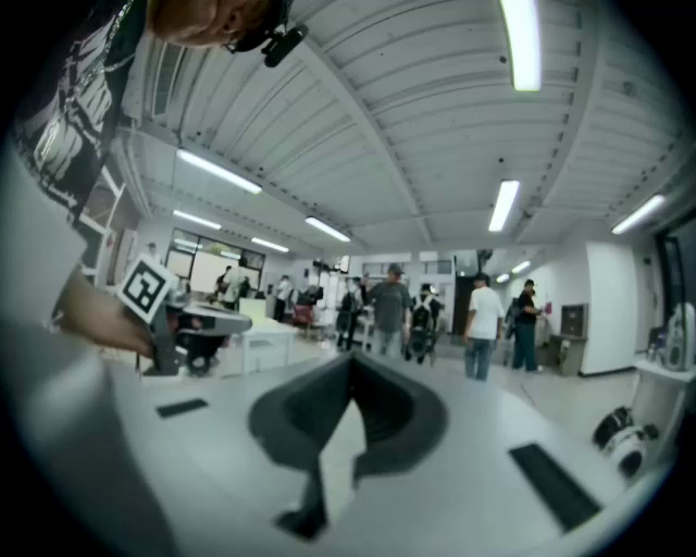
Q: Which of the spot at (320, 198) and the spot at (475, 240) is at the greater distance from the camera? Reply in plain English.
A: The spot at (475, 240).
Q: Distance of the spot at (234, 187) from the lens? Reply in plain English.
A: About 2.44 meters.
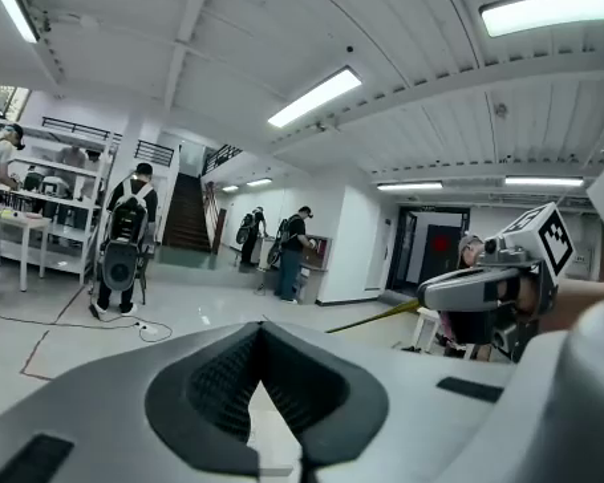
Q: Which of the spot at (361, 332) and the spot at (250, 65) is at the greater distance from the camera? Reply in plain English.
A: The spot at (361, 332).
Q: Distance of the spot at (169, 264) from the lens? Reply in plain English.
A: About 2.89 meters.
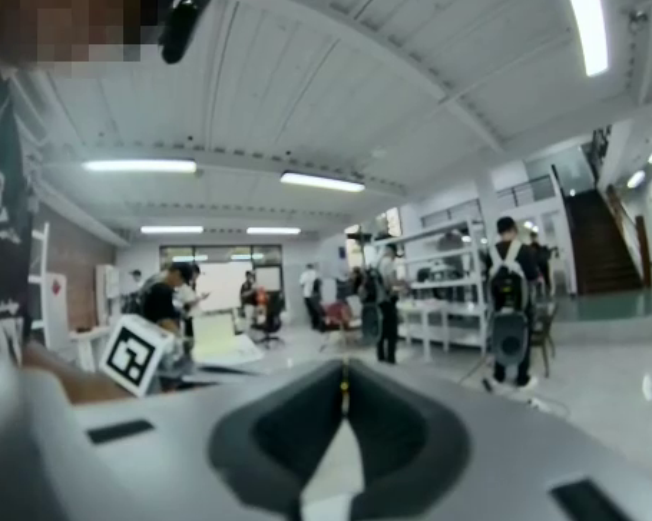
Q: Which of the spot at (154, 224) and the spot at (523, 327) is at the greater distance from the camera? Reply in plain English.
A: The spot at (154, 224).
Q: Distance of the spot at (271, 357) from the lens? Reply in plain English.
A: About 3.68 meters.
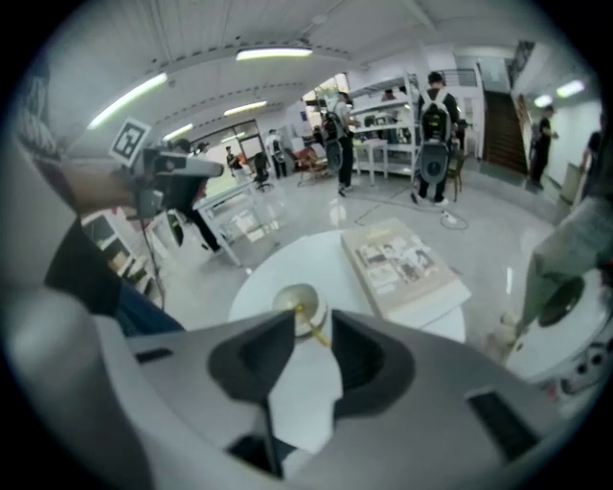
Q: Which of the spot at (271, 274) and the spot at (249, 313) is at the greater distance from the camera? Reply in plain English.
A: The spot at (271, 274).
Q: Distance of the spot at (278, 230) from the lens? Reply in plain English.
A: About 2.08 meters.
